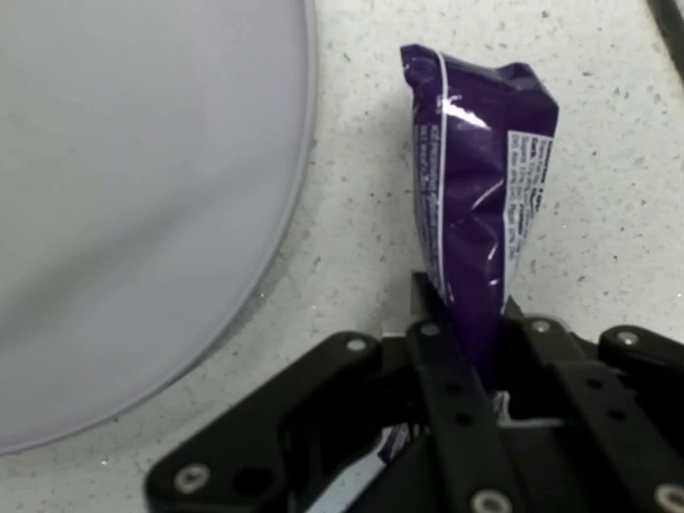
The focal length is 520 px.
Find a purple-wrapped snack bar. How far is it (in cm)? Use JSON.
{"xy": [470, 163], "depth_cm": 12.6}
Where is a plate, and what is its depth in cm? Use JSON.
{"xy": [115, 143], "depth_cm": 16.5}
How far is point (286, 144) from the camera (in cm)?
16.2
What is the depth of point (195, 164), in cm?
16.8
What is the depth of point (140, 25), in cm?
15.5
